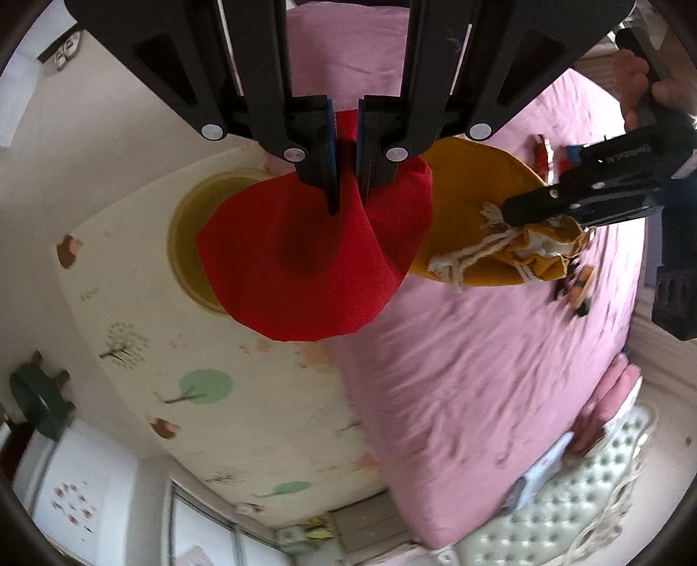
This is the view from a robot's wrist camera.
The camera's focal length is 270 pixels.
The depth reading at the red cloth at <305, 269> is 10.4 cm.
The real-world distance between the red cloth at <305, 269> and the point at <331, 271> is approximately 1.4 cm.
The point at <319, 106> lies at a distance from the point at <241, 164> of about 72.0 cm.
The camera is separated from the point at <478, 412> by 44.0 cm.
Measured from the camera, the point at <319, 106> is 6.4 cm away.
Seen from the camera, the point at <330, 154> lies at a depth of 8.0 cm.
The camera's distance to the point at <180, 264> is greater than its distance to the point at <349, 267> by 35.0 cm.
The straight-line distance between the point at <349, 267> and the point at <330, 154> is 4.0 cm.
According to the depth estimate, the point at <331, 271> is 9.5 cm from the camera.
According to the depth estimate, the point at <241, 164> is 66.6 cm from the camera.
